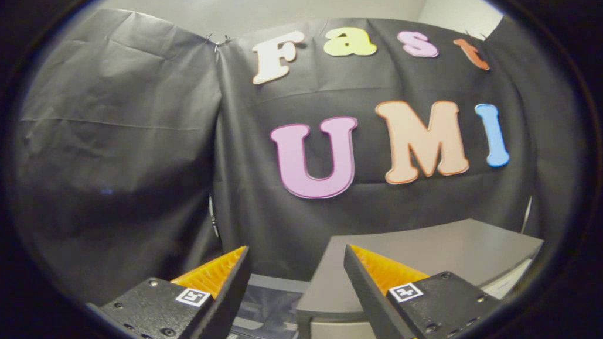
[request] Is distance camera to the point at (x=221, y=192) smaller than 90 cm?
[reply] yes
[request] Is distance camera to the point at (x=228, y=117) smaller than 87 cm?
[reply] yes
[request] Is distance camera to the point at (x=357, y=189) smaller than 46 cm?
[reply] yes
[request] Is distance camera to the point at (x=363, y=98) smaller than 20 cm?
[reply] no
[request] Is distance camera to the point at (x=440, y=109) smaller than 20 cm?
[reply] no
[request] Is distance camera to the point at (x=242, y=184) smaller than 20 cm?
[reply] no
